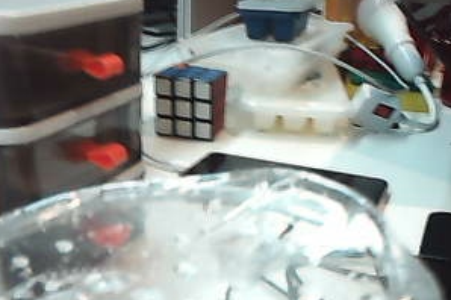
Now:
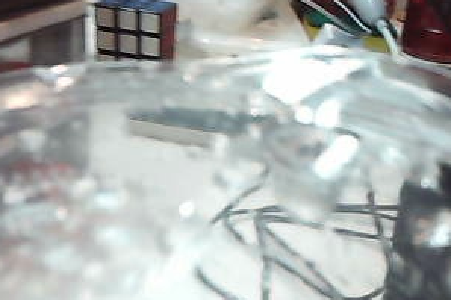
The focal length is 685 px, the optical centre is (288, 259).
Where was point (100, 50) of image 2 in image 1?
[159, 115]
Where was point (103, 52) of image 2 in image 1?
[161, 116]
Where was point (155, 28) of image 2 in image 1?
[207, 95]
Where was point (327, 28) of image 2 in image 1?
[364, 87]
